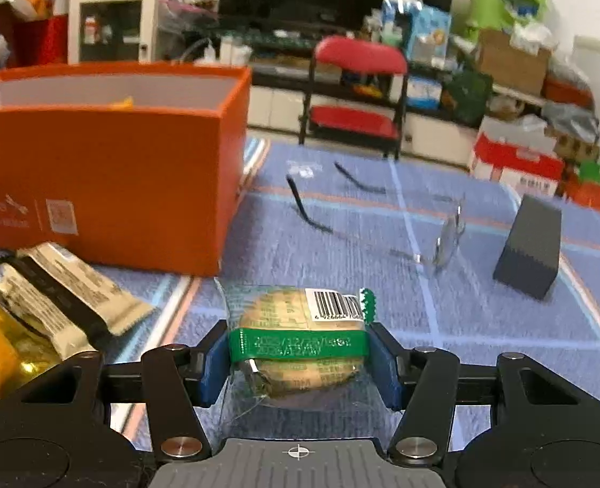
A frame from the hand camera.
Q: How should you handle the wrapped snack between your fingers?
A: Grip it gently to avoid crushing it.
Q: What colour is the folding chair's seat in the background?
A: Red
Q: From the camera, how far is the dark grey rectangular case at pixel (531, 250), in centimetres? Format: JSON
A: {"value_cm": 27.5}
Q: What's the depth to the blue checked tabletop at pixel (483, 320), in centimetres? Format: JSON
A: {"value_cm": 24.6}
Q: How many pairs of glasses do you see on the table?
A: There is one pair of glasses on the table.
